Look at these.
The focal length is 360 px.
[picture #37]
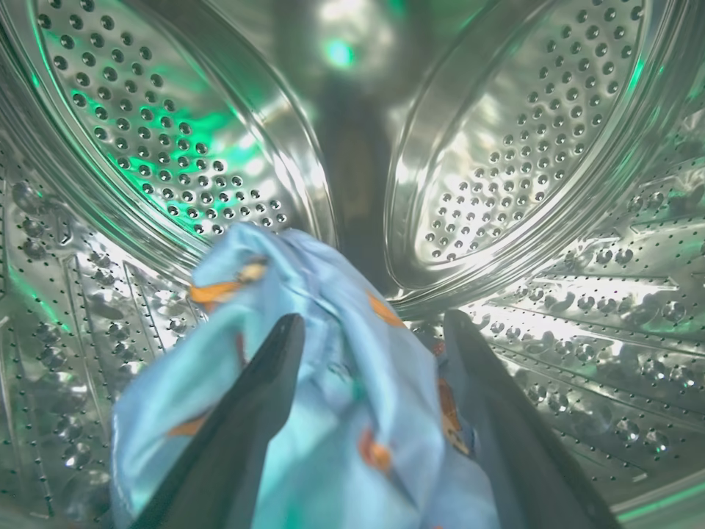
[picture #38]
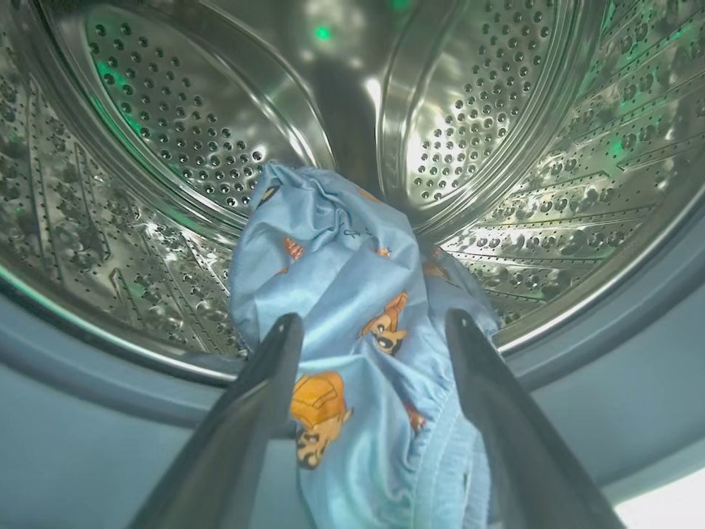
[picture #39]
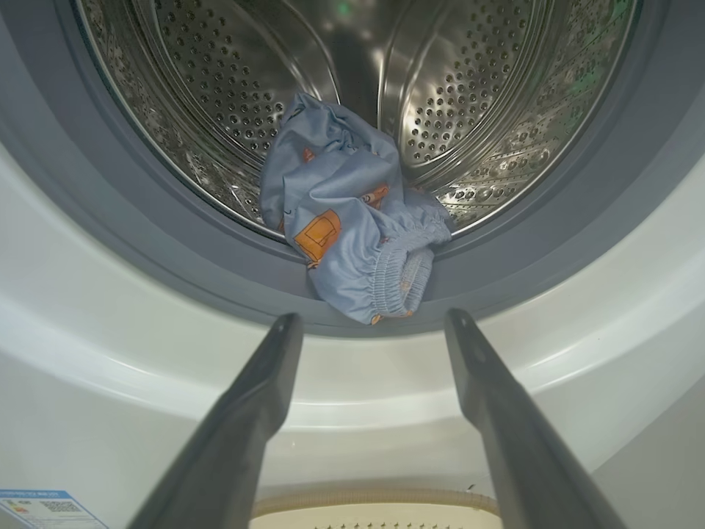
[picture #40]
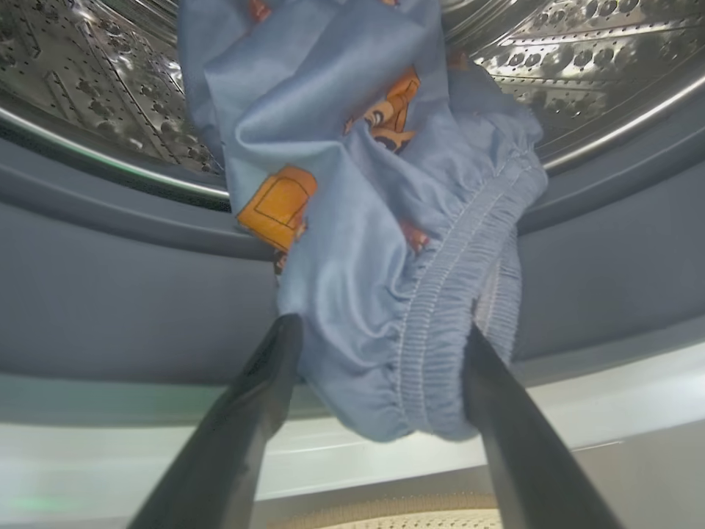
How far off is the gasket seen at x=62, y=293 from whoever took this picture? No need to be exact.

99 millimetres

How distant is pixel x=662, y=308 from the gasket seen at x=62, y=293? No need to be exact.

170 millimetres

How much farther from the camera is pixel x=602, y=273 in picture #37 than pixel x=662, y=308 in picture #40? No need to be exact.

182 millimetres

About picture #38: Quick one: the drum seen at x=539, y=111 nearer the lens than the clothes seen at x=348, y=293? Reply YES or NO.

NO

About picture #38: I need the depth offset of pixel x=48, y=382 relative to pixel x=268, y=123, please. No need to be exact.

-258 millimetres

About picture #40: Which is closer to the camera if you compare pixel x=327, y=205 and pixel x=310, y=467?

pixel x=327, y=205

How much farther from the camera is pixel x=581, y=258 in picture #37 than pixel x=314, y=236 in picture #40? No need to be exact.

209 millimetres

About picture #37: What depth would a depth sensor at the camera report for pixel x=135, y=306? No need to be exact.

312 millimetres

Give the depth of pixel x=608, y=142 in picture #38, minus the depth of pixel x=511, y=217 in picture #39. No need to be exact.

62 millimetres

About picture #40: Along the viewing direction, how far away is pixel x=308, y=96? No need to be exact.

106 millimetres

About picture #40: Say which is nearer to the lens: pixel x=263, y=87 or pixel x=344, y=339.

pixel x=344, y=339

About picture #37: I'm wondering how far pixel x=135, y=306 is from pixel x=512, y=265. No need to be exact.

343 millimetres

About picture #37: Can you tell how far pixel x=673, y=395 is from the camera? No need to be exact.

200 millimetres

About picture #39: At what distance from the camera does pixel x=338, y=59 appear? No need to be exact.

454 millimetres

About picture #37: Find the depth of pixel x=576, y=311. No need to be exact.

288 millimetres

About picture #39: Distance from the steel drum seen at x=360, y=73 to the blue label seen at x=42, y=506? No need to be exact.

546 millimetres

